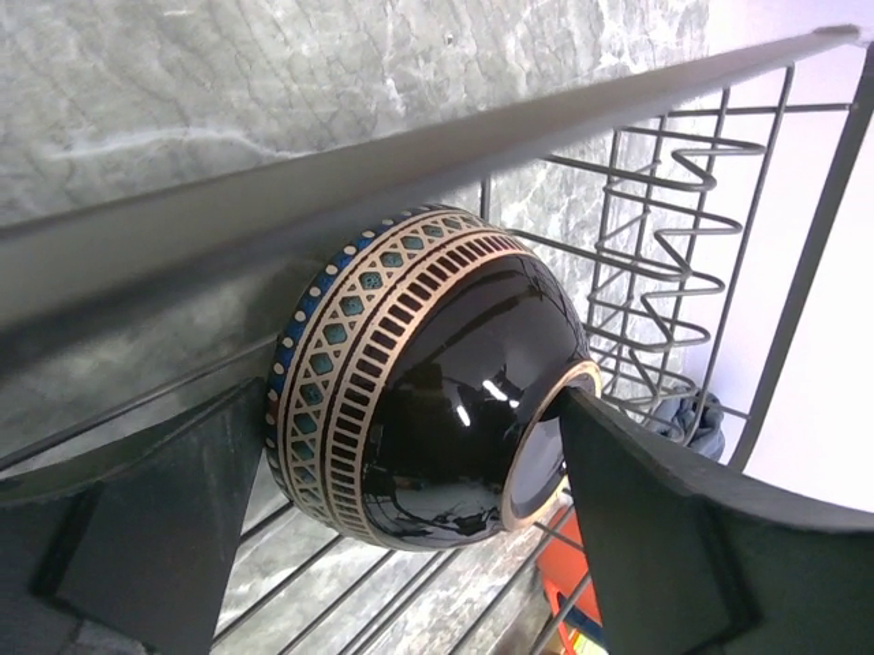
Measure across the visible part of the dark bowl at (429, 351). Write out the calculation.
Real span ≈ 9.1 cm
Opposite edges: (352, 535), (515, 240)
Span in the image = √((515 - 352)² + (535 - 240)²) = 337 px
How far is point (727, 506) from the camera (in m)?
0.066
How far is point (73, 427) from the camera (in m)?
0.132
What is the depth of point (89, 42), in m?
0.111
